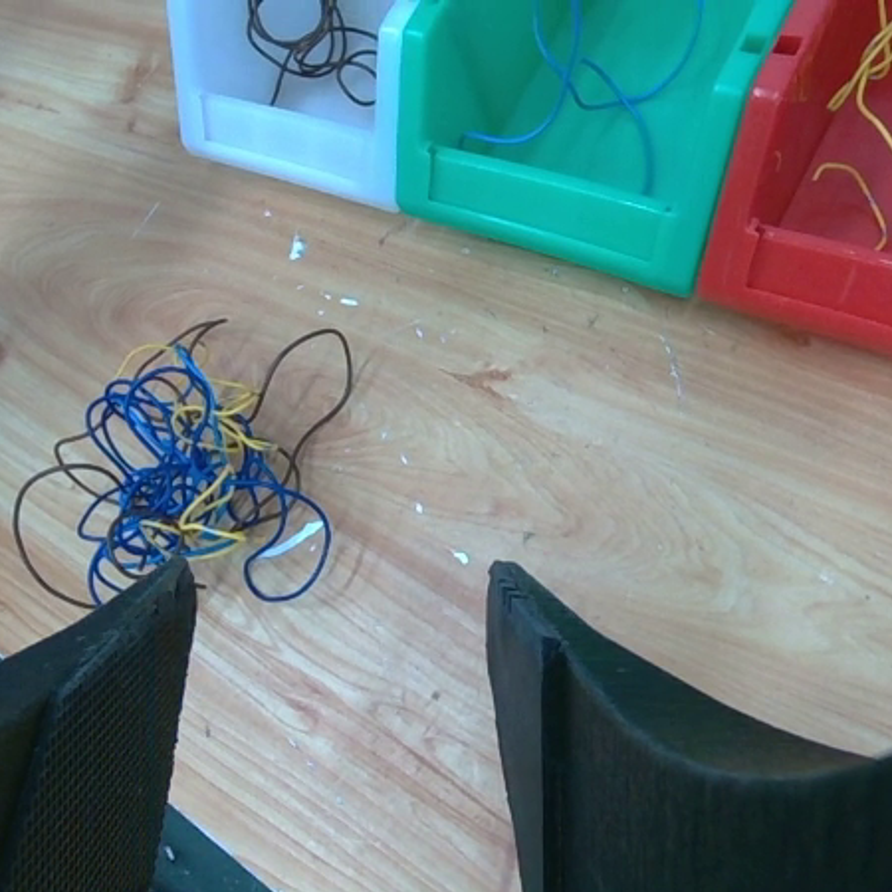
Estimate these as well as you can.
Robot self-check: advance 3 inches in gripper direction; still short of the green plastic bin at (550, 197)? yes
Give me the side offset to the green plastic bin at (550, 197), measured from the fingertips. Round it. Write numbers in words. three inches right
Is the white plastic bin at (318, 139) on the left or right of the gripper as seen in the photo? left
